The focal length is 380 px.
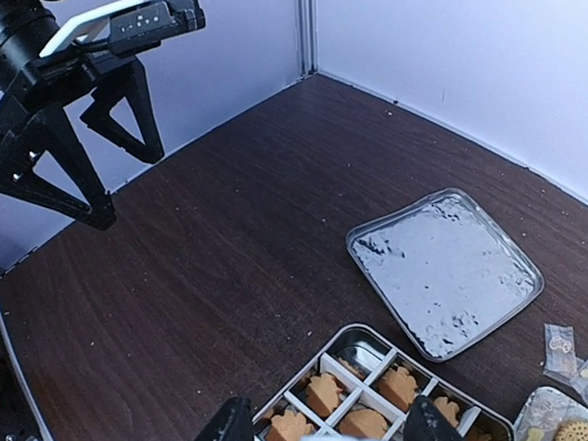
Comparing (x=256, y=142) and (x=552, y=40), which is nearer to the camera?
(x=552, y=40)

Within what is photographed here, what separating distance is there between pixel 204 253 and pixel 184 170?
166mm

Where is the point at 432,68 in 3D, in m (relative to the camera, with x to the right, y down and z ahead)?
(0.230, -0.257, 0.567)

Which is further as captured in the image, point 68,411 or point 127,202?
point 127,202

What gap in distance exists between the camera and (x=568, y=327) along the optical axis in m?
0.333

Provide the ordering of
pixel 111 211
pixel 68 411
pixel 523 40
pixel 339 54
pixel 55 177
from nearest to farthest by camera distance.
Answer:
pixel 111 211 < pixel 68 411 < pixel 523 40 < pixel 55 177 < pixel 339 54

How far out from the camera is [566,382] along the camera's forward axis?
29.2 cm

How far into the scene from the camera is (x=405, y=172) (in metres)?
0.516

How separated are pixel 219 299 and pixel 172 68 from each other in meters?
0.381

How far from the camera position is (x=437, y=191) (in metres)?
0.487

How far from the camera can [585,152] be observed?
0.436 m

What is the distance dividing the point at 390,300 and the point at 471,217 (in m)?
0.167

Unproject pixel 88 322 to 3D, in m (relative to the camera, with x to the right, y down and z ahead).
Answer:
(-0.245, 0.121, 0.389)

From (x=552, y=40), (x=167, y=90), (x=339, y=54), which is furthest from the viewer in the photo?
(x=339, y=54)

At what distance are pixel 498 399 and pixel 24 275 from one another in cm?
60.4

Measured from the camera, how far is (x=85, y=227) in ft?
1.609

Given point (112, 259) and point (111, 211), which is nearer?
point (111, 211)

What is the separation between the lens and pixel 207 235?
46.5 centimetres

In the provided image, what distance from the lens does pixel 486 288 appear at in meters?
0.380

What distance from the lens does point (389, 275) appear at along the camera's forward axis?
40.5cm

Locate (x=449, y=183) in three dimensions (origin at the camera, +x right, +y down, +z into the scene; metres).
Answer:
(0.218, -0.052, 0.498)

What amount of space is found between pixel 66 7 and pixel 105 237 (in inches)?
12.55

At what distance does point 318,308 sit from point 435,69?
1.447ft
